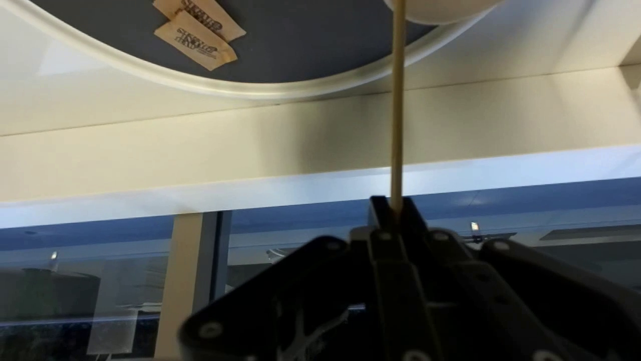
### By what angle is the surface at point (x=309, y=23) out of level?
~1 degree

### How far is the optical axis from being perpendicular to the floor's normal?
~25 degrees

